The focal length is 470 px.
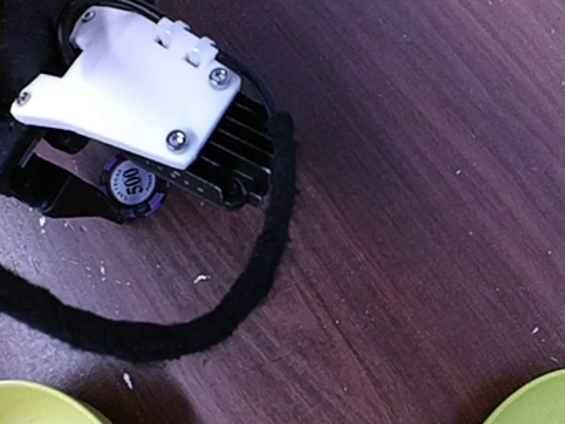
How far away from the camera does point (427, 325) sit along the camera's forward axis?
242mm

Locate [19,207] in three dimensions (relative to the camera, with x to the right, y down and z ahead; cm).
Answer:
(-15.8, -0.3, 25.1)

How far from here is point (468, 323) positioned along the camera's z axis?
0.795ft

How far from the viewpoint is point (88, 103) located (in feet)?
0.45

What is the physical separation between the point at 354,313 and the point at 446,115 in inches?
5.30

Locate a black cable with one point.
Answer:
(257, 290)

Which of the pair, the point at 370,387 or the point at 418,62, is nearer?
the point at 370,387

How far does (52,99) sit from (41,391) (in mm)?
130

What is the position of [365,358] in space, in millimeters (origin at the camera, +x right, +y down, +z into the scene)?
(44, 78, 236)

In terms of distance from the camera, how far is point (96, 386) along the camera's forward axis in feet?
0.75

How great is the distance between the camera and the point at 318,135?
0.27m

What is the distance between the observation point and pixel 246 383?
231mm

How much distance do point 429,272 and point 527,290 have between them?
6.5cm

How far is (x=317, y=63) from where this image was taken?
0.28 m

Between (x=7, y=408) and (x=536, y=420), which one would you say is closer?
(x=7, y=408)

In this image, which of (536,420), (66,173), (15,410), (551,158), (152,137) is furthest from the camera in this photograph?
(551,158)

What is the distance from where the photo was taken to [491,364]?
0.24 metres

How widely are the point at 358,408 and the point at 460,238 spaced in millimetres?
112
